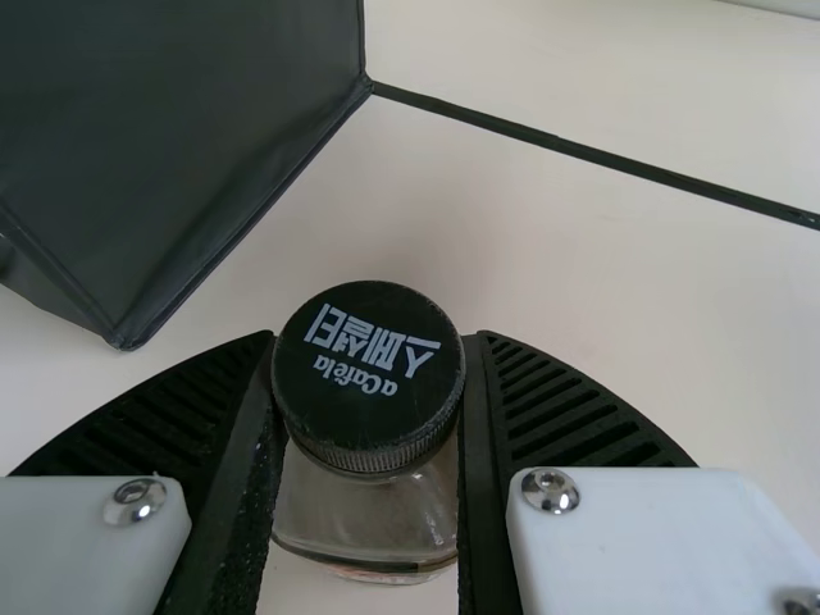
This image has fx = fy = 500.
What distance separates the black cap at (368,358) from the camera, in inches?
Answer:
about 4.1 inches
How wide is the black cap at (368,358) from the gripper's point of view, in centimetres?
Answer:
about 3.9 centimetres
